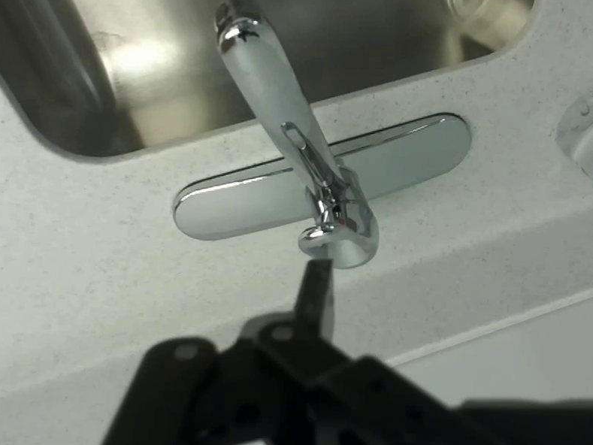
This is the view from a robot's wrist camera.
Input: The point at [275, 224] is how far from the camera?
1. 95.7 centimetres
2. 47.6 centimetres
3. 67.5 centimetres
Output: 2. 47.6 centimetres
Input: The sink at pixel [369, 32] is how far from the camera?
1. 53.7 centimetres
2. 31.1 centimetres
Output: 1. 53.7 centimetres
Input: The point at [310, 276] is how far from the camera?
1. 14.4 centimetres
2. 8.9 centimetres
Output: 1. 14.4 centimetres
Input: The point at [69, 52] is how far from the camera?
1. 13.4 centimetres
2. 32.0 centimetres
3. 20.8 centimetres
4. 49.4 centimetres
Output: 4. 49.4 centimetres
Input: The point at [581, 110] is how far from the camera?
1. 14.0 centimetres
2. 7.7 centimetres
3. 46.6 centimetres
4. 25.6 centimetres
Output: 3. 46.6 centimetres
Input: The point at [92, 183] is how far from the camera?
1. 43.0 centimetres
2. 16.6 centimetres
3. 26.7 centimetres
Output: 1. 43.0 centimetres
